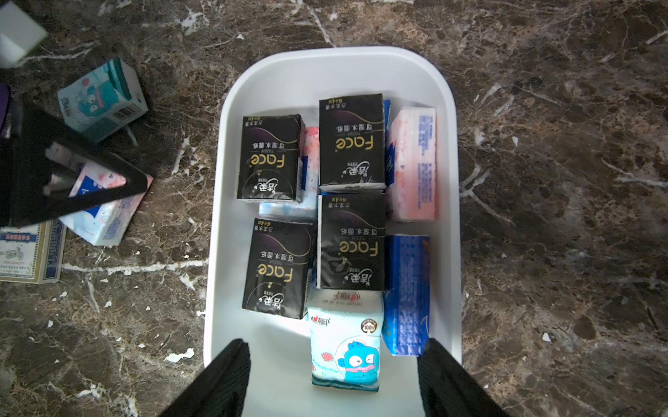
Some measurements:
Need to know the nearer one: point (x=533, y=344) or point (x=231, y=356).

Point (x=231, y=356), I think.

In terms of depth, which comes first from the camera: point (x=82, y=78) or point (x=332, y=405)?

Point (x=332, y=405), it seems.

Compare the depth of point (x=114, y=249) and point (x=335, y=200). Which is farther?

Looks like point (x=114, y=249).

